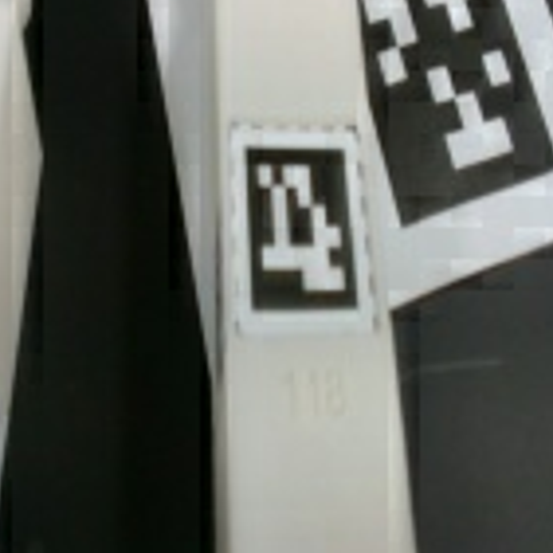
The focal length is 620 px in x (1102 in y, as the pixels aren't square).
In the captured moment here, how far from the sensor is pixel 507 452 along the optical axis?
14.4cm

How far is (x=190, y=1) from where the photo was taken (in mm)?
166

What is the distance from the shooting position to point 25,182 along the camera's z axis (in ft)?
0.432

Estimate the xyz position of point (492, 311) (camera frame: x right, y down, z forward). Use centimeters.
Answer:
(5.3, 0.5, 15.4)

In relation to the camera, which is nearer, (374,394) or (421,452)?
(374,394)

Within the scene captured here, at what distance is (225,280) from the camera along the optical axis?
0.111 m

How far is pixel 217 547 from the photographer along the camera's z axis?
119 mm

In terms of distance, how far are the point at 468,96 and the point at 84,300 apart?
10.6 cm

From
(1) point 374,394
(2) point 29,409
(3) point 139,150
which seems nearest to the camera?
(1) point 374,394

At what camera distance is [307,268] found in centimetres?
11.4

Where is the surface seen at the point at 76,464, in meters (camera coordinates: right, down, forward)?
(-0.042, 0.022, 0.129)

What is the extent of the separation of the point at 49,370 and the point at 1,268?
0.79 inches

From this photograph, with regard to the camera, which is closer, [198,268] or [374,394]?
[374,394]

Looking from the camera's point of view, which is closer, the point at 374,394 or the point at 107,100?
the point at 374,394

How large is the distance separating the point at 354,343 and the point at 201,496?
41 mm

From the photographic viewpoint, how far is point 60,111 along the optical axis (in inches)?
5.95

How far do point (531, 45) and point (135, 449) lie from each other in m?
0.129

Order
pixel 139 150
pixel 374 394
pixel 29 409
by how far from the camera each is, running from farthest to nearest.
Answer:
1. pixel 139 150
2. pixel 29 409
3. pixel 374 394

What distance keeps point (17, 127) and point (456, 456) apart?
103 millimetres

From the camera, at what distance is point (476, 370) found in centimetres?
14.9

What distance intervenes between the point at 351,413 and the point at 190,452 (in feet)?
0.136

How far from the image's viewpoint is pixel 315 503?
0.333 feet

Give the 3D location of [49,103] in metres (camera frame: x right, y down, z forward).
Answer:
(-0.056, -0.024, 0.151)
